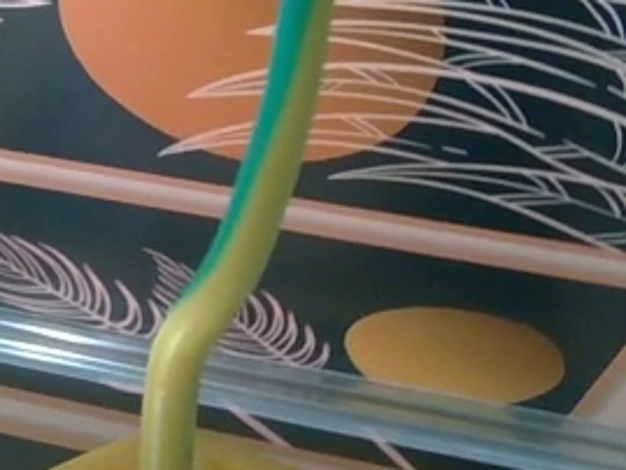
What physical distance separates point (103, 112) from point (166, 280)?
21.2cm

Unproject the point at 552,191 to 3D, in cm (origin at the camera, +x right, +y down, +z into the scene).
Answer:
(15.0, -2.9, 62.3)

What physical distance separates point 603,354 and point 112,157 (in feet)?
1.367

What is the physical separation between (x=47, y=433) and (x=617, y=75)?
58.4 cm

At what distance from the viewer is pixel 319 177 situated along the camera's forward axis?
2.101 ft

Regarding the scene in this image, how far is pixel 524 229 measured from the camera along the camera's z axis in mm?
659

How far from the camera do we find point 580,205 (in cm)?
63.0

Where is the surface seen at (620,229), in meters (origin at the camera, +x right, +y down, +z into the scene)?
(0.197, -0.006, 0.646)

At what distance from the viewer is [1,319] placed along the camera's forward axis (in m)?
0.871

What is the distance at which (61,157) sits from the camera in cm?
65.5

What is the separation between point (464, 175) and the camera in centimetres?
62.0

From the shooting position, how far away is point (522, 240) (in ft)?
2.198

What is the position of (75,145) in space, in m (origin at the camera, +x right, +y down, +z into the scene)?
(-0.170, -0.064, 0.643)

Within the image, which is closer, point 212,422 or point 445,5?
point 445,5

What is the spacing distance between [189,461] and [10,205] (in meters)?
0.682

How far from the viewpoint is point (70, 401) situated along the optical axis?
86.3cm

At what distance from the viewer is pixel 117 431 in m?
0.855

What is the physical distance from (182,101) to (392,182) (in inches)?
5.98

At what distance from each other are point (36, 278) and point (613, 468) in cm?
53.4
